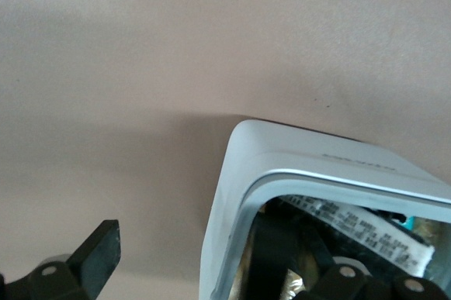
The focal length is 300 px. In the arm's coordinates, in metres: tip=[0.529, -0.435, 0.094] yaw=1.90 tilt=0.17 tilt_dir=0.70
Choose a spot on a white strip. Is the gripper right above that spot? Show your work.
White strip: pixel (362, 226)
Spot straight below the gripper: (207, 171)
Offset right in the image ≈ 0.078 m
Offset up in the image ≈ 0.014 m, ignoring height (the point only appears below the landing spot because of the viewpoint)
Image right, in the arm's axes = (cos(yaw), sin(yaw)) = (cos(1.90), sin(1.90)) = (-0.323, 0.946)
Image up, in the arm's axes = (-sin(yaw), cos(yaw)) = (-0.946, -0.323)
Move = offset right × image right + offset up × image up = 0.078 × (-0.323, 0.946) + 0.014 × (-0.946, -0.323) = (-0.038, 0.069) m
New position = tip + move = (0.529, -0.435) + (-0.038, 0.069) = (0.491, -0.366) m
Length of the move = √((-0.038)² + 0.069²) = 0.079 m
Lined up (within 0.02 m)? 0.079 ≥ 0.02, so no
